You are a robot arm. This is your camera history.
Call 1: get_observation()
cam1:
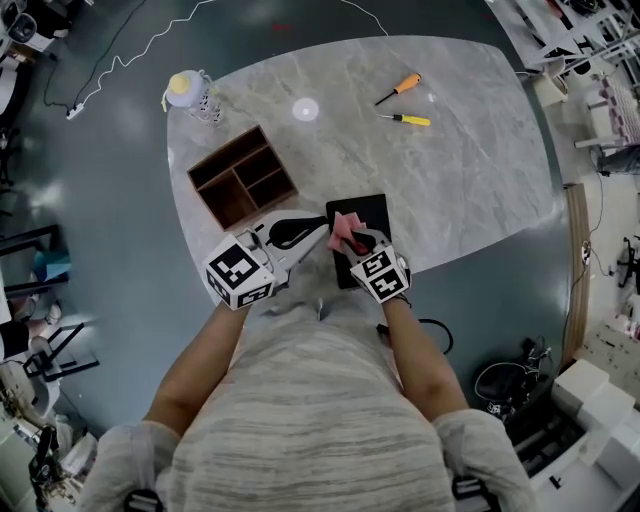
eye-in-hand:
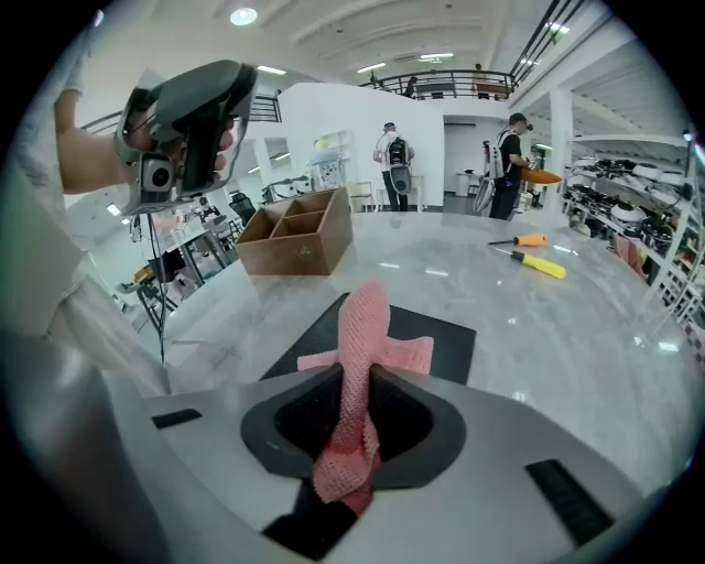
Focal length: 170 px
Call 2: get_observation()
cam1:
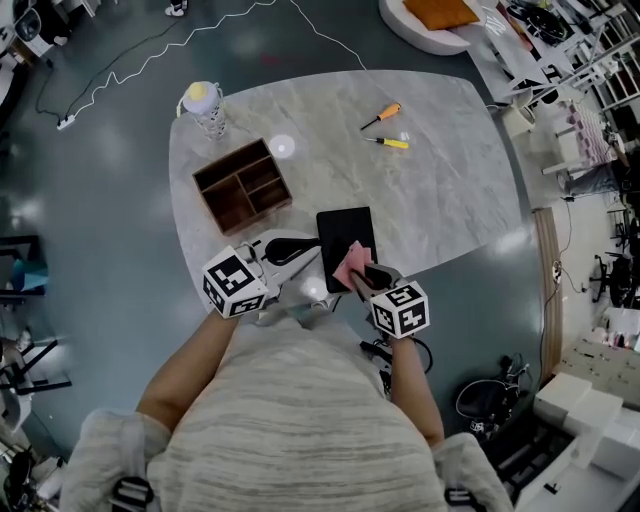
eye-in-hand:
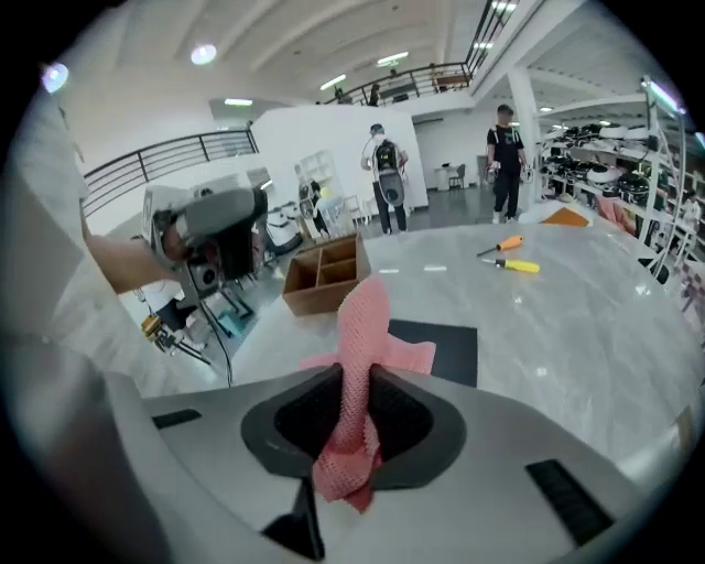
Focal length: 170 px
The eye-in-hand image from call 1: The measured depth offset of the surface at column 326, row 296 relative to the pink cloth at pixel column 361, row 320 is 12.2 centimetres.
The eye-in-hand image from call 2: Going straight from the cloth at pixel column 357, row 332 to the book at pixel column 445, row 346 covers 18.5 centimetres.
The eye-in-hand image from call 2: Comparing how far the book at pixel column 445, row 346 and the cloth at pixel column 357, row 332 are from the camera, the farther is the book.
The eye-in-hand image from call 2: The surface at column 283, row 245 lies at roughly 362.6 centimetres from the camera.
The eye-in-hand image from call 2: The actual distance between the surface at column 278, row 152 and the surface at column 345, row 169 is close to 185.7 centimetres.
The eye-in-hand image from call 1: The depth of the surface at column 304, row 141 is 319.2 centimetres.
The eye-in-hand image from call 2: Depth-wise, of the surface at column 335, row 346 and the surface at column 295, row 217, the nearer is the surface at column 335, row 346.
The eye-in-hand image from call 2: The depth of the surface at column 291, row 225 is 369.1 centimetres.
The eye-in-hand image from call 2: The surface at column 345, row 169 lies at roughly 328.8 centimetres from the camera.
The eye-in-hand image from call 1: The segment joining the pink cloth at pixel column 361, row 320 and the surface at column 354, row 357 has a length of 2.4 centimetres.
